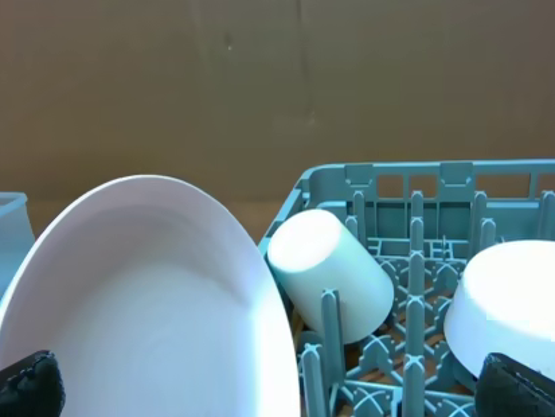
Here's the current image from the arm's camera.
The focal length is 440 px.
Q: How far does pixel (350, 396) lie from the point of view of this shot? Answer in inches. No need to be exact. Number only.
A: 12
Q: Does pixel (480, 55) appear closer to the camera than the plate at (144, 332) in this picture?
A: no
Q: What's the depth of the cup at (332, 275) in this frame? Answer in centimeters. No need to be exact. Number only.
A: 29
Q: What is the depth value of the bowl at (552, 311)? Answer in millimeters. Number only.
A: 239
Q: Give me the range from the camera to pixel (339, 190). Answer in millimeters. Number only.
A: 474
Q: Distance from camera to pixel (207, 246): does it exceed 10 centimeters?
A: yes
